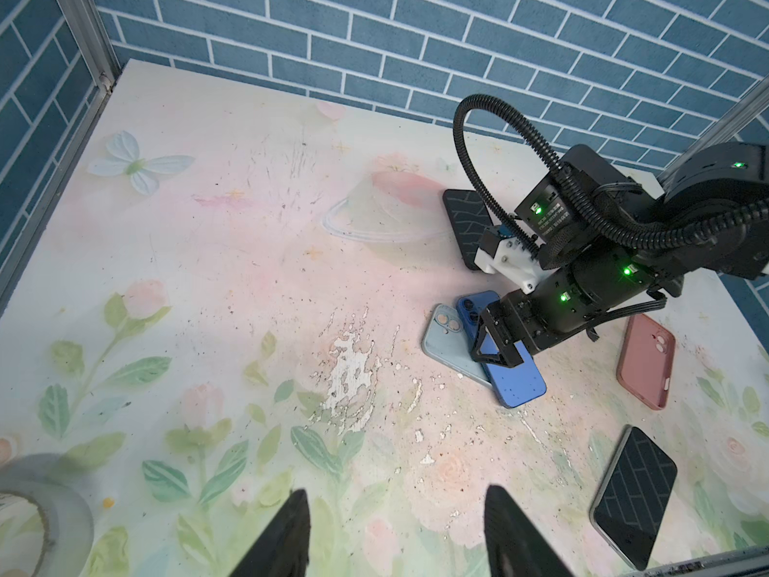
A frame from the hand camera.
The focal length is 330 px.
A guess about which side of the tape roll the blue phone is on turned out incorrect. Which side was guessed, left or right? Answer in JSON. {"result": "left"}
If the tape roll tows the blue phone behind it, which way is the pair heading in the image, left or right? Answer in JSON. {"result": "left"}
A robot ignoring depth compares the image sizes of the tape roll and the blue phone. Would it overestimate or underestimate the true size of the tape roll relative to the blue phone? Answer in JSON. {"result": "overestimate"}
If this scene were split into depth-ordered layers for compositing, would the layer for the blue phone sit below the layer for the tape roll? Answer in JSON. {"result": "yes"}
